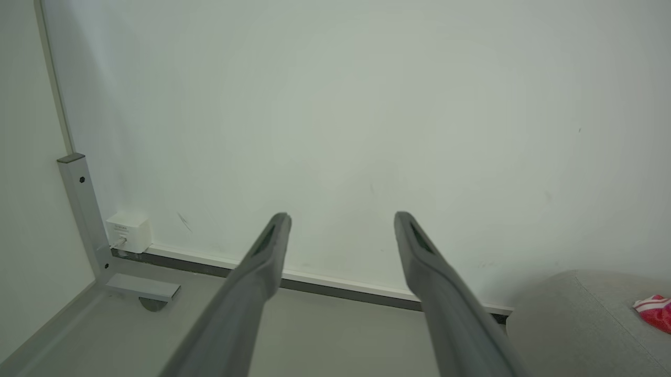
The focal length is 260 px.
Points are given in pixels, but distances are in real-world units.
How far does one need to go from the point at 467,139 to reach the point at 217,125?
0.555 m

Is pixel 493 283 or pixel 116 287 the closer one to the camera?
pixel 116 287

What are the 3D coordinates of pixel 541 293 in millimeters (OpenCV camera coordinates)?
(477, 217, 572)

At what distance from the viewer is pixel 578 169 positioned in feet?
1.869

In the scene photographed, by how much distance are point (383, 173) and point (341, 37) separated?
11.57 inches

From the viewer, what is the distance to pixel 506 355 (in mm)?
52

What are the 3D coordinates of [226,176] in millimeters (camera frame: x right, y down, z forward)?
(-267, -58, 625)

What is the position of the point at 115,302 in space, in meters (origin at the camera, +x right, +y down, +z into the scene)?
(-0.564, 0.264, 0.631)

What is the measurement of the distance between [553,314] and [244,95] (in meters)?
0.807

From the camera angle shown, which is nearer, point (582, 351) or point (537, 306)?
point (582, 351)

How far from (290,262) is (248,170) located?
28.9 cm

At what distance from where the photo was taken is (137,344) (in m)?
0.558

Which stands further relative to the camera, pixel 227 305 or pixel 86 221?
pixel 86 221

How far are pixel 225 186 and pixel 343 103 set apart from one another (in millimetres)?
351

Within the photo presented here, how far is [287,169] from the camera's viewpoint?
0.610 metres

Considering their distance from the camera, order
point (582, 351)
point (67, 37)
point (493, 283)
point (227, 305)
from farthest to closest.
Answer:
point (493, 283) > point (67, 37) > point (582, 351) > point (227, 305)

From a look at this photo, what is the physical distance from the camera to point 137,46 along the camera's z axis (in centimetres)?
50.8

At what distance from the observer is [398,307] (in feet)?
2.598

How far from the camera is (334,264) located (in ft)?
2.407

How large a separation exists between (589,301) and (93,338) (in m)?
1.056

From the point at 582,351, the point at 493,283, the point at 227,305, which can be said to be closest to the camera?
the point at 227,305

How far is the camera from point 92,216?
1.722 feet

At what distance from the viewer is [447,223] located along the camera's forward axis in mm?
653
